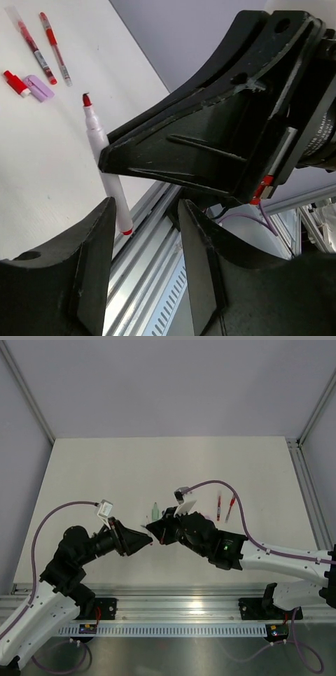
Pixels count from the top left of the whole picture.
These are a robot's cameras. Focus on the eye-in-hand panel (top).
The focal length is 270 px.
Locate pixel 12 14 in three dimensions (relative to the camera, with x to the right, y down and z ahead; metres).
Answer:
(-0.251, -0.250, 0.427)

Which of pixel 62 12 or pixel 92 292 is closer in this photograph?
pixel 92 292

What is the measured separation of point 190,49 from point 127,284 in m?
0.647

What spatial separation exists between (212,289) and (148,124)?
0.090 metres

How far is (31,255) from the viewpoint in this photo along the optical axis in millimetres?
71

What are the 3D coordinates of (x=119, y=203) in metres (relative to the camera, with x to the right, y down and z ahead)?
(-0.028, 0.020, 0.154)

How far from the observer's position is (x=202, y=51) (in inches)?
30.26

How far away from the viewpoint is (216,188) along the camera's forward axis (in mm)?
164

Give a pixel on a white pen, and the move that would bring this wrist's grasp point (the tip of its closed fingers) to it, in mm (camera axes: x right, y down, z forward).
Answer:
(96, 136), offset (-25, -36, -15)

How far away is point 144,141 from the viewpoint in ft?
0.454

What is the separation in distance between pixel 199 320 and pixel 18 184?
309 mm

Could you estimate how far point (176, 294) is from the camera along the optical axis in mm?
462

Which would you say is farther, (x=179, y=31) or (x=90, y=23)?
(x=179, y=31)

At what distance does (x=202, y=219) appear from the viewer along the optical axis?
110mm

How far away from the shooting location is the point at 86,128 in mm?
454

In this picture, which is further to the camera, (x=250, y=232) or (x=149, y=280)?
(x=250, y=232)

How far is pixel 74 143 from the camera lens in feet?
1.383

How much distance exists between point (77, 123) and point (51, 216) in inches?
6.61
